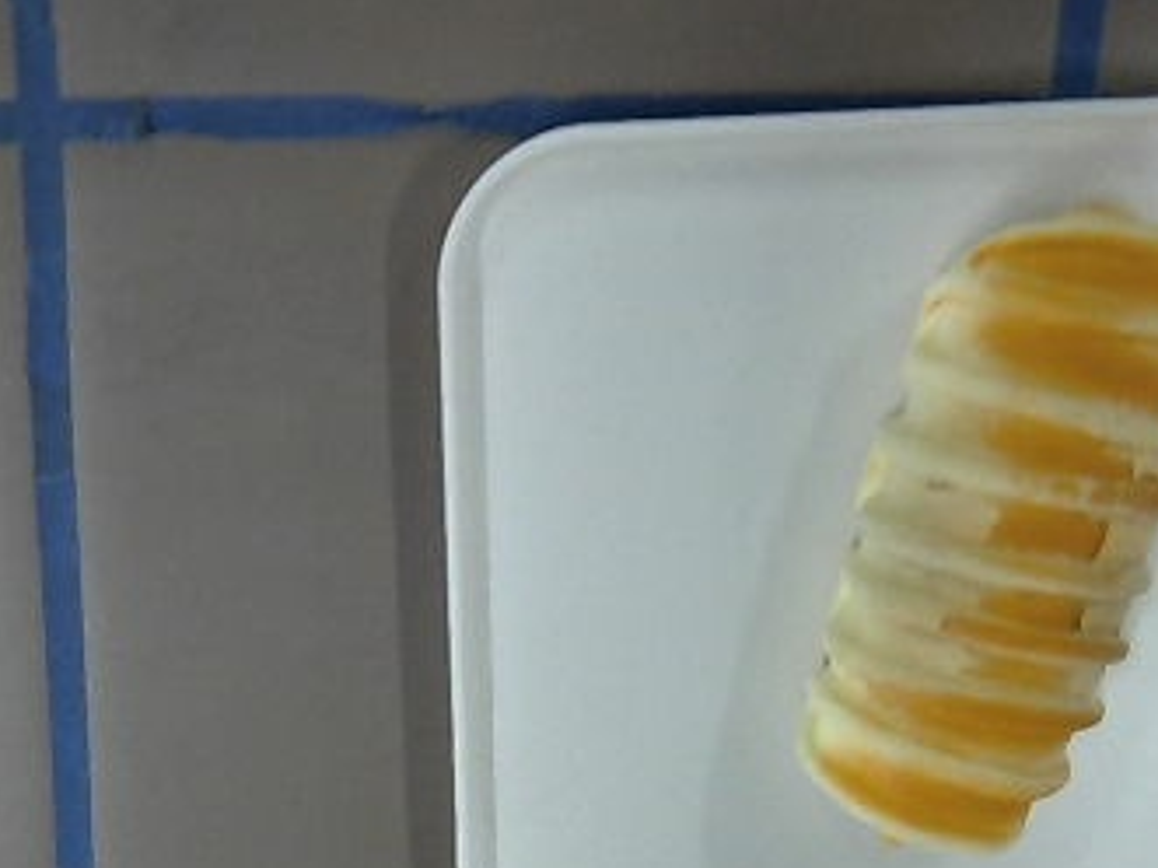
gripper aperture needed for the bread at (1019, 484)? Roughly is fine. About 6 centimeters.
